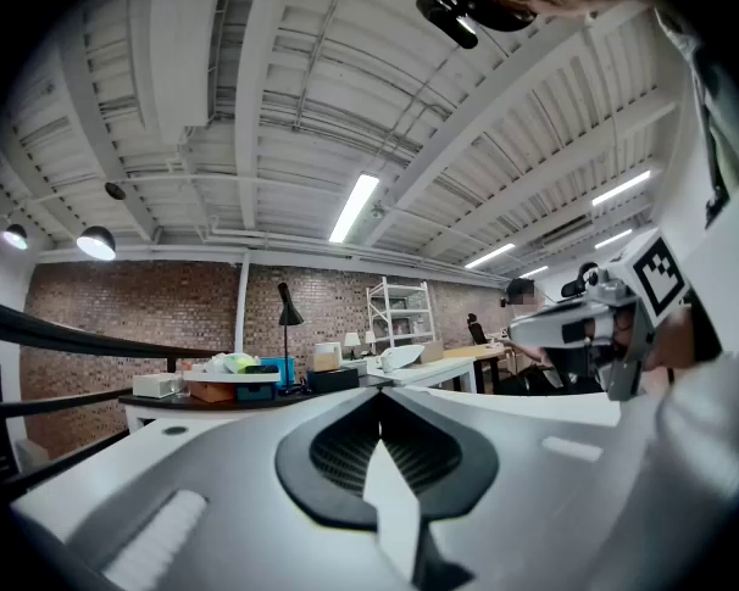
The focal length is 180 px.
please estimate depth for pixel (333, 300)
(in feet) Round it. 10 ft
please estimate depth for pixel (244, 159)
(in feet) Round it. 5 ft
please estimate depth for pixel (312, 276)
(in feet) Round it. 10 ft
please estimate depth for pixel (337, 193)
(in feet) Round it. 7 ft
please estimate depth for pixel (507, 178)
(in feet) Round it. 7 ft
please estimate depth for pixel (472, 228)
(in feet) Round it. 10 ft
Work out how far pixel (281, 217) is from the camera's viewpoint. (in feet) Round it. 9 ft
